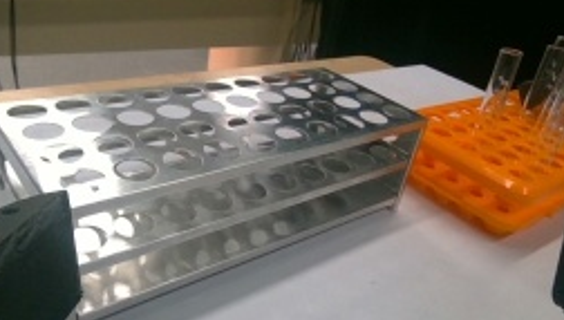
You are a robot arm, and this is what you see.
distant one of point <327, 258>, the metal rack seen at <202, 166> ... point <327, 258>
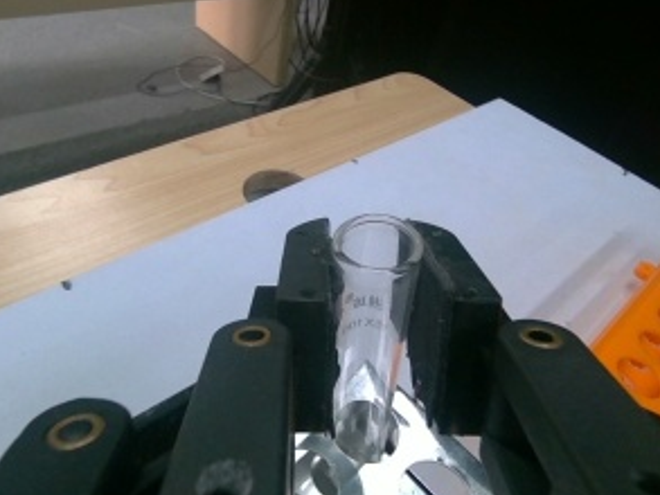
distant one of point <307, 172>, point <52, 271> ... point <307, 172>
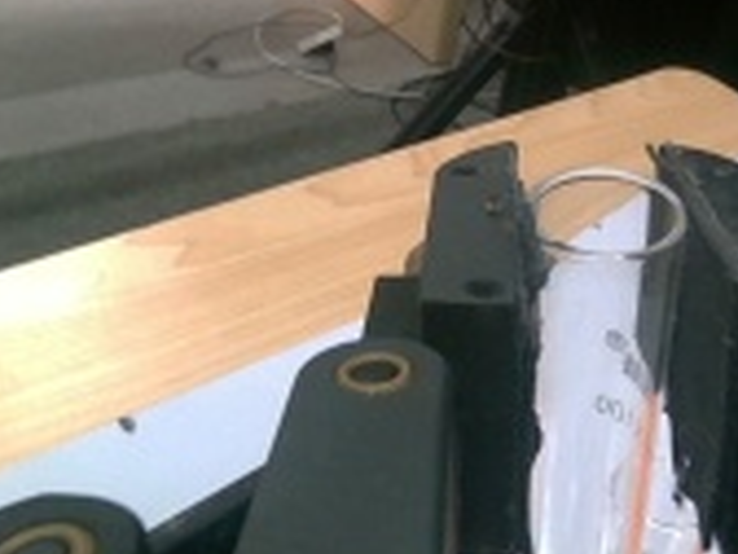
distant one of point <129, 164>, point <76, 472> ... point <129, 164>
